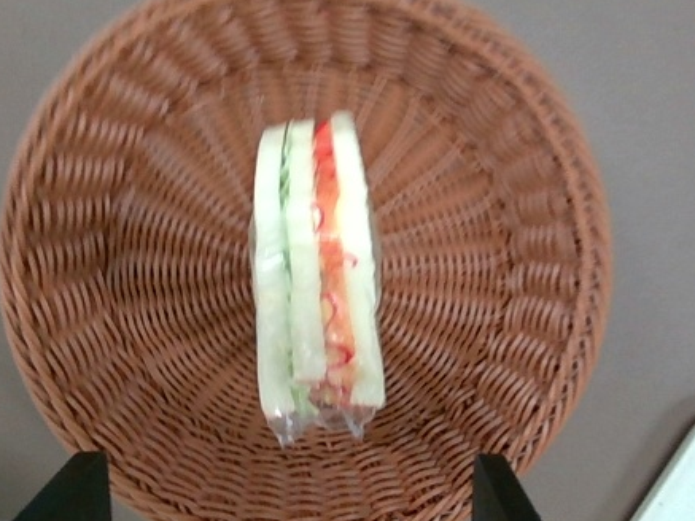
(1) Quick one: depth of the spot at pixel x=492, y=96?
1. 29.4 cm
2. 48.3 cm
3. 17.9 cm
Solution: 1
(2) Quick one: depth of the spot at pixel x=283, y=415?
1. 21.9 cm
2. 43.2 cm
Solution: 1
(3) Quick one: depth of the sandwich near x=312, y=275?
1. 13.6 cm
2. 8.1 cm
3. 22.8 cm
Solution: 3
(4) Quick one: depth of the spot at pixel x=333, y=102?
1. 62.0 cm
2. 32.4 cm
Solution: 2
